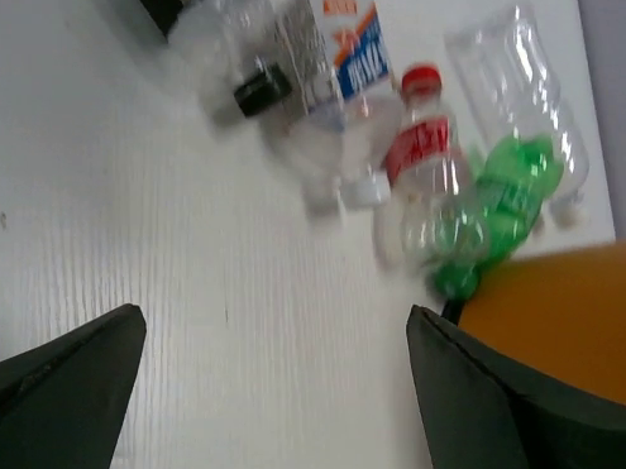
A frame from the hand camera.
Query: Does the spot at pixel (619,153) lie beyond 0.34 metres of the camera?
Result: yes
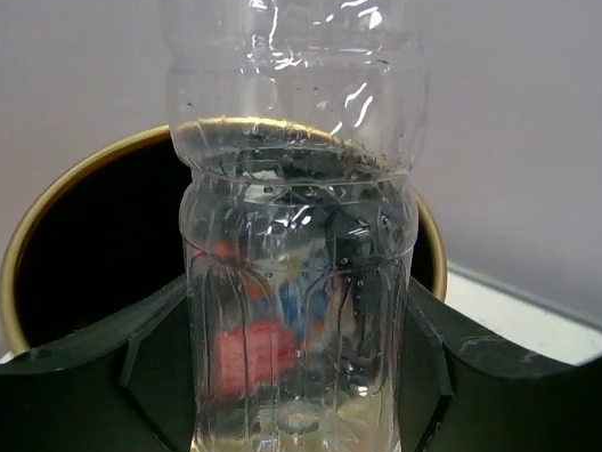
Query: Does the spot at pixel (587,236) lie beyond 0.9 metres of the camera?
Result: no
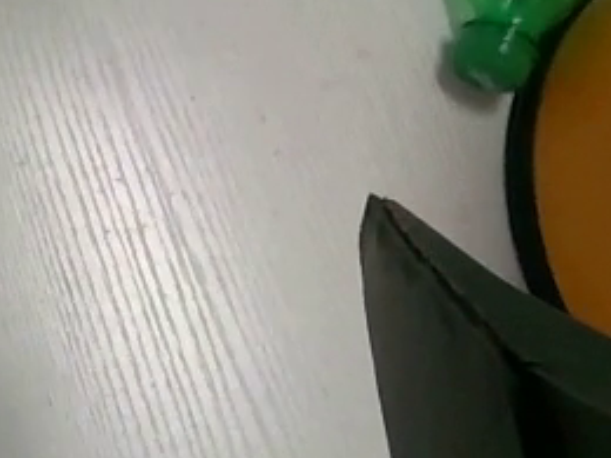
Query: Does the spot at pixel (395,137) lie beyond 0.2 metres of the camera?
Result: yes
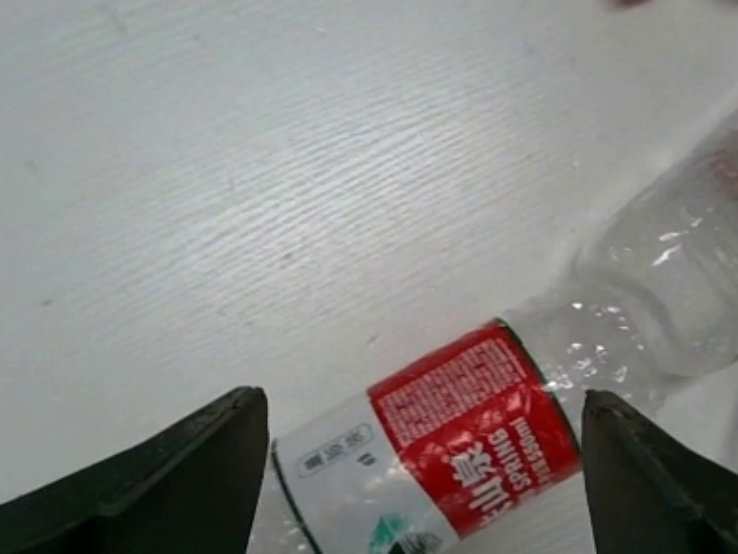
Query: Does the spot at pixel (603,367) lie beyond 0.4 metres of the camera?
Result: no
